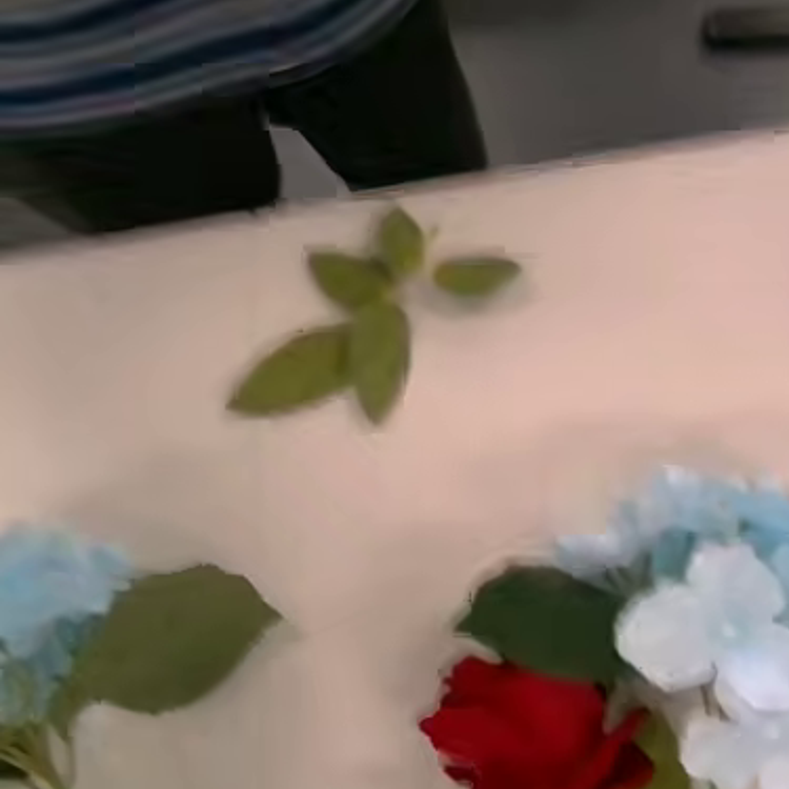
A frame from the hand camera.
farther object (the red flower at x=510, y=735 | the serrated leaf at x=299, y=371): serrated leaf
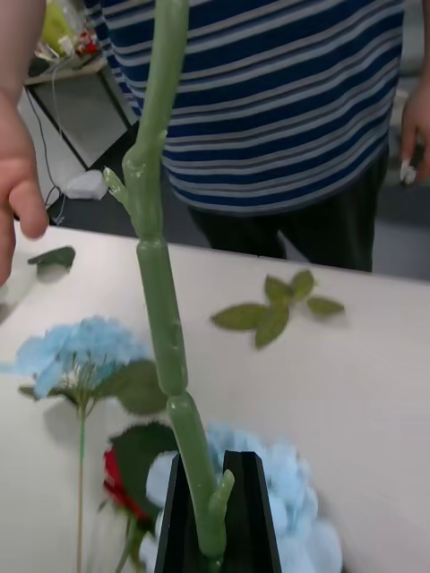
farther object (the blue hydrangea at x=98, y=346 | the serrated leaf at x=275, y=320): serrated leaf
